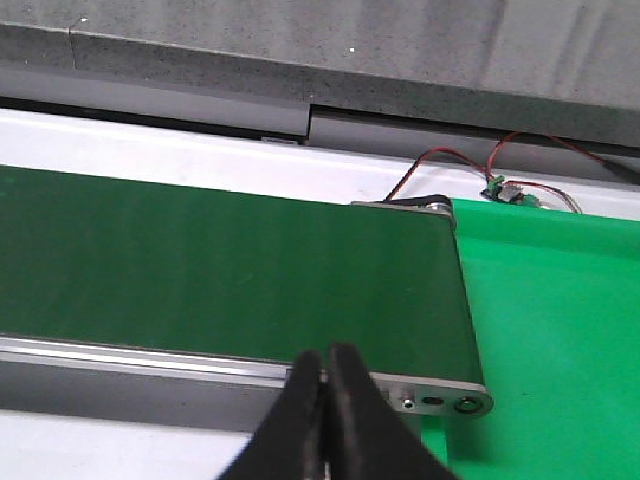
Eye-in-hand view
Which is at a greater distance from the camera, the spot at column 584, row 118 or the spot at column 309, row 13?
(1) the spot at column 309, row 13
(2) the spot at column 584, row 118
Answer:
(1)
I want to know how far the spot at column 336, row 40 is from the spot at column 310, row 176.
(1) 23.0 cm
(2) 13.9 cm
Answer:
(2)
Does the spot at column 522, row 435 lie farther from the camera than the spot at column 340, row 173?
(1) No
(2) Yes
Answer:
(1)
